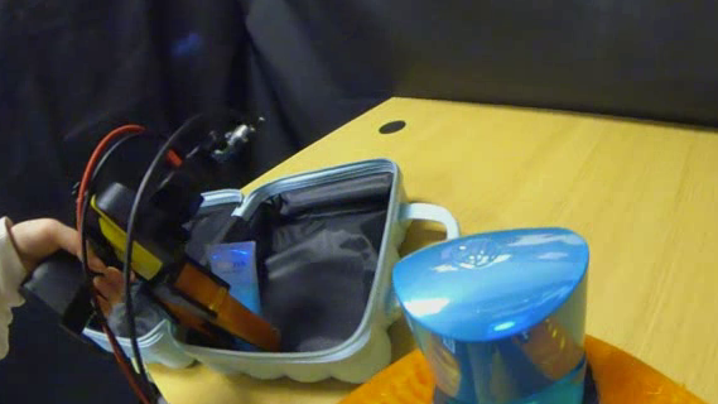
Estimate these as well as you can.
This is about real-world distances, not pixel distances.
Measured point to point, pixel (606, 8) and pixel (645, 394) are 592 millimetres apart.
As for pixel (168, 193) and pixel (265, 150), the farther away is pixel (265, 150).
The segment joining pixel (265, 150) and pixel (168, 193) has a length of 1004 millimetres.
The depth of pixel (468, 114) is 744 millimetres.
The depth of pixel (645, 394) is 75 millimetres.
The distance from the camera to pixel (285, 97) is 1212 millimetres.
The camera sees pixel (703, 144) at a depth of 415 millimetres.
Relative to the camera, pixel (606, 8) sits at a depth of 440 millimetres.
